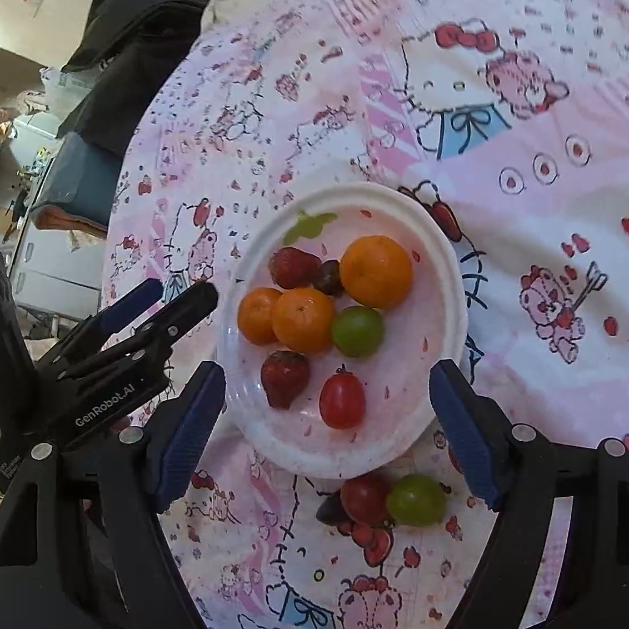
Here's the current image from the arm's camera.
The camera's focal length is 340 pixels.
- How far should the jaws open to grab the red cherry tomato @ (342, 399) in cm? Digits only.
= 2.9
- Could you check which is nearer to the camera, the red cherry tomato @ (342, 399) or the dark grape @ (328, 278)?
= red cherry tomato
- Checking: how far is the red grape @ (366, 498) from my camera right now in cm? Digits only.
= 16.3
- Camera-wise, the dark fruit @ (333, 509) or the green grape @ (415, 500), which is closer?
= green grape
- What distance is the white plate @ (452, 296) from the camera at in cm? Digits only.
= 17.1
